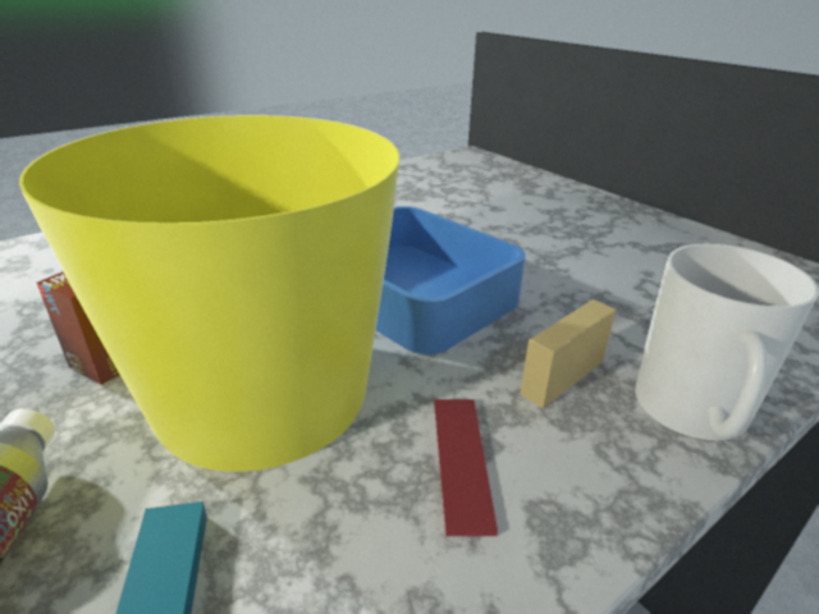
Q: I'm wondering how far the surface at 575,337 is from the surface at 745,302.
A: 14 centimetres.
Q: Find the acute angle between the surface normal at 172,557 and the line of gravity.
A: 0°.
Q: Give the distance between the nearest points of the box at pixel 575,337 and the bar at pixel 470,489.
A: 4 centimetres.
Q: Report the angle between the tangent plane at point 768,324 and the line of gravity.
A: 1°.
